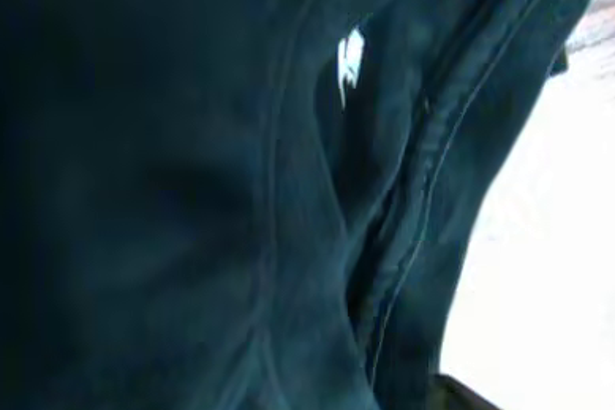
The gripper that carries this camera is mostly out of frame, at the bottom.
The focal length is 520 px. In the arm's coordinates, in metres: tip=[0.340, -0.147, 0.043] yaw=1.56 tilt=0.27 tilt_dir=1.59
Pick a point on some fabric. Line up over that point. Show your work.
Fabric: at (100, 258)
Spot straight below the gripper: (204, 290)
Error right in the image ≈ -0.024 m
Error up in the image ≈ 0.012 m
Image right, in the arm's axes = (cos(yaw), sin(yaw)) = (cos(1.56), sin(1.56)) = (0.011, 1.000)
Image up, in the arm's axes = (-sin(yaw), cos(yaw)) = (-1.000, 0.011)
Move = error right × image right + error up × image up = -0.024 × (0.011, 1.000) + 0.012 × (-1.000, 0.011) = (-0.012, -0.024) m
New position = tip + move = (0.340, -0.147) + (-0.012, -0.024) = (0.328, -0.171) m
Length of the move = √((-0.012)² + (-0.024)²) = 0.027 m
Lined up already (within 0.02 m)? 0.027 ≥ 0.02, so no
